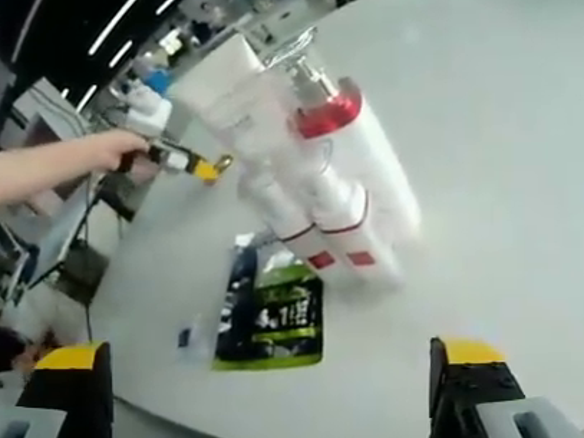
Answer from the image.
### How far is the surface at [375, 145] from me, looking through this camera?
About 16.6 centimetres

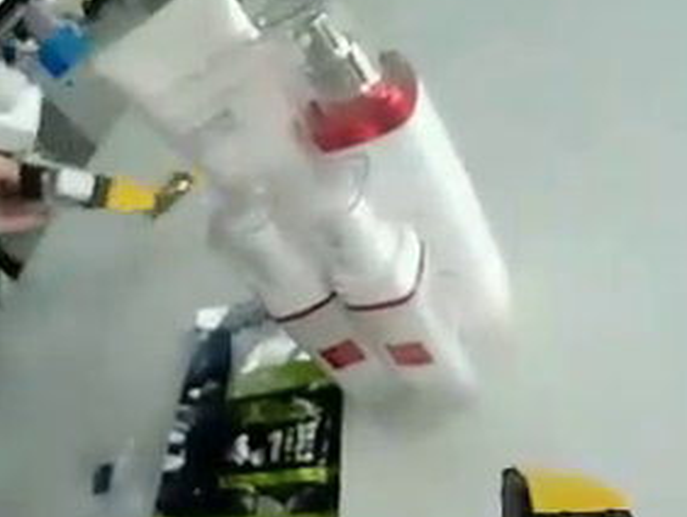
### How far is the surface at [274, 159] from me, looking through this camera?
About 18.7 centimetres

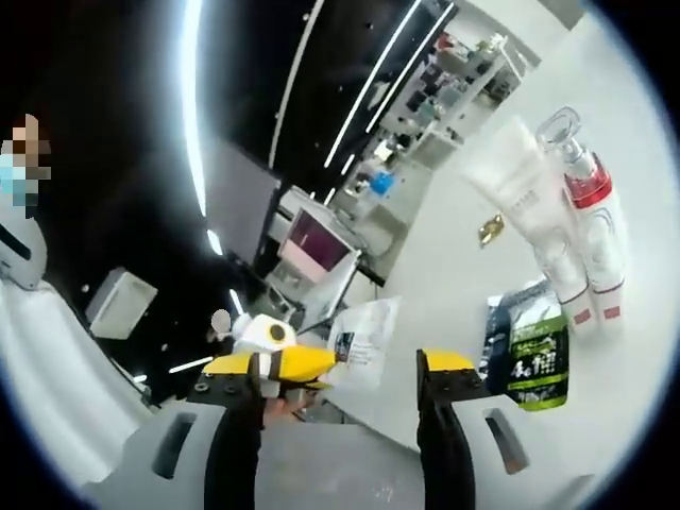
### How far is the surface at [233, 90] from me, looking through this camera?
About 185.4 centimetres

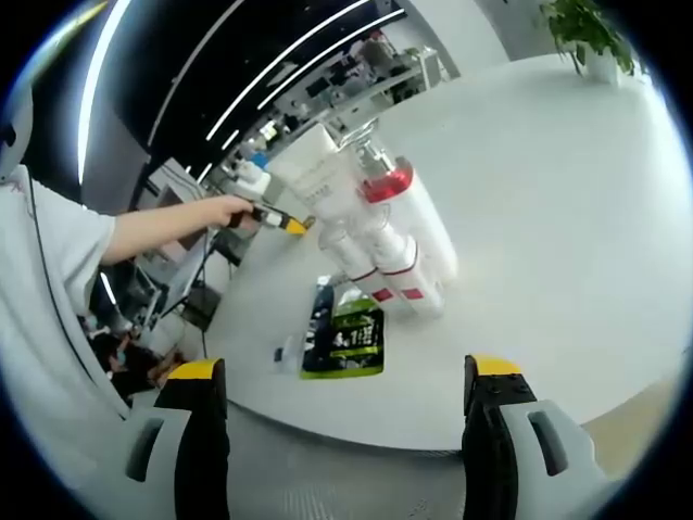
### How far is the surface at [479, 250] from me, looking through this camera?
About 21.6 centimetres

